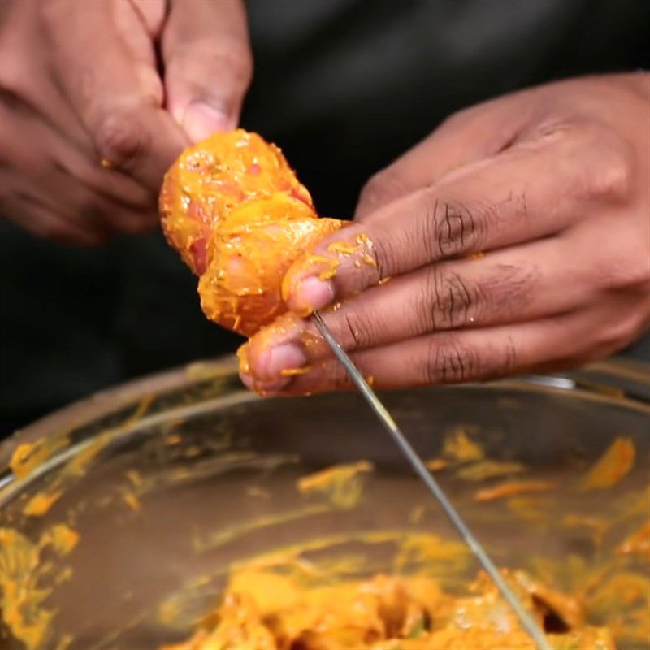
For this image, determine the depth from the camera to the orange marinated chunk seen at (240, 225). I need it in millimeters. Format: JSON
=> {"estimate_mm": 390}
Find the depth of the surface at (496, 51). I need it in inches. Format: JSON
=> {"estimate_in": 21}
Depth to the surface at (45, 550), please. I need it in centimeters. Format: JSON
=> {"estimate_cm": 48}
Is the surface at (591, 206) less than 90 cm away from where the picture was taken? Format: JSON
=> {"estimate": true}
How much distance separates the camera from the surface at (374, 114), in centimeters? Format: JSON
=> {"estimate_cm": 55}
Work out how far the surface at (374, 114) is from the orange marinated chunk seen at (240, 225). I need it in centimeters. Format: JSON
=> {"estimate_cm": 17}
